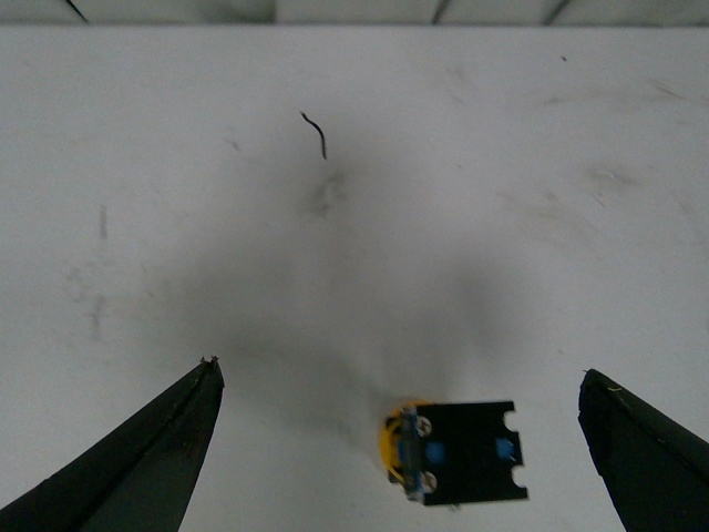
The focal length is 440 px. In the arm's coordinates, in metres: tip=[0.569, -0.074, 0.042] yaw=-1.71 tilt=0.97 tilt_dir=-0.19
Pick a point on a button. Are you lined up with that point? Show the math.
Button: at (437, 452)
Spot straight below the gripper: (350, 423)
Offset right in the image ≈ 0.020 m
Offset up in the image ≈ -0.016 m
Image right, in the arm's axes = (cos(yaw), sin(yaw)) = (cos(-1.71), sin(-1.71)) = (-0.139, -0.990)
Image up, in the arm's axes = (-sin(yaw), cos(yaw)) = (0.990, -0.139)
Move = offset right × image right + offset up × image up = 0.020 × (-0.139, -0.990) + (-0.016) × (0.990, -0.139) = (-0.019, -0.018) m
New position = tip + move = (0.569, -0.074) + (-0.019, -0.018) = (0.550, -0.092) m
Distance to move = √((-0.019)² + (-0.018)²) = 0.026 m
Lined up (within 0.02 m)? 0.026 ≥ 0.02, so no
